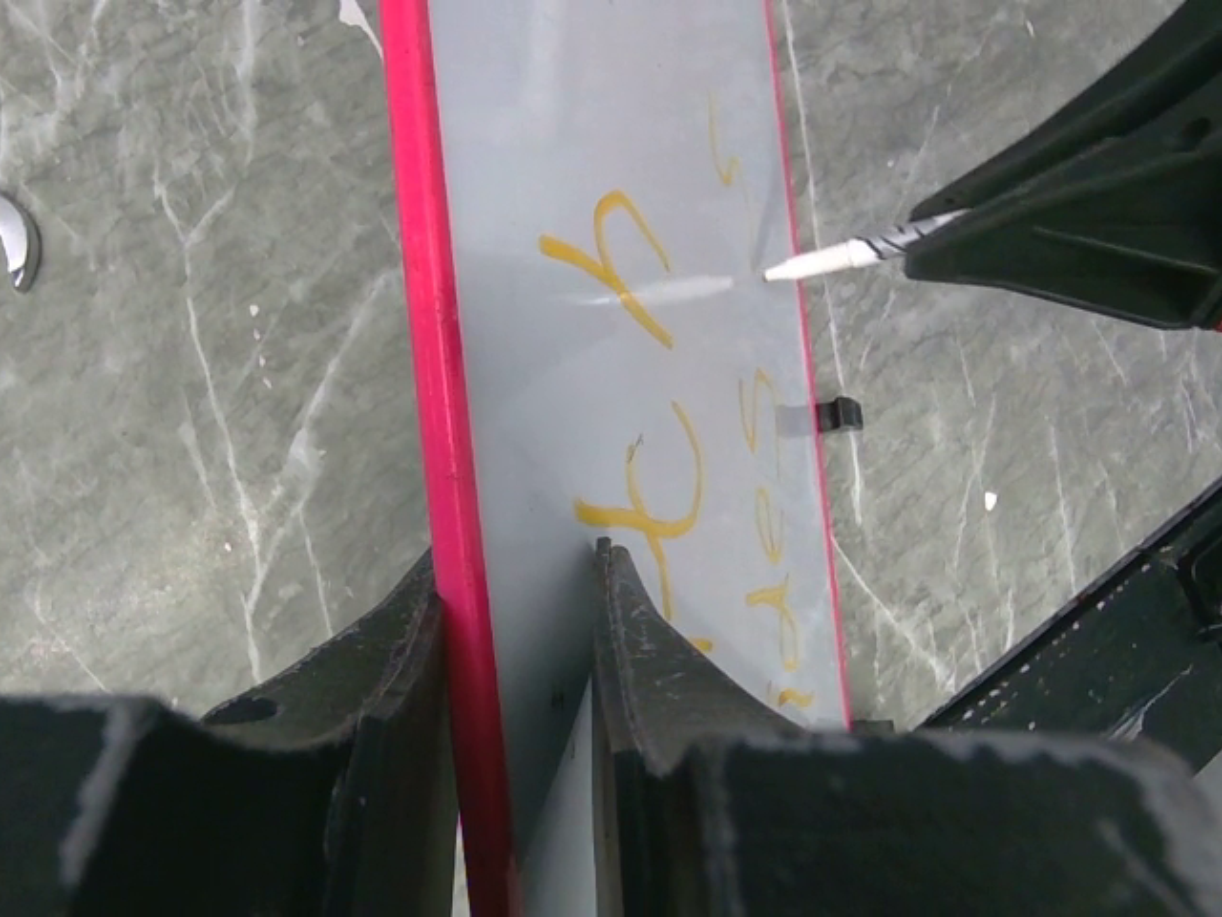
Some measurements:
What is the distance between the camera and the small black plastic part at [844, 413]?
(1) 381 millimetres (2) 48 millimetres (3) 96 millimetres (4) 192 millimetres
(1)

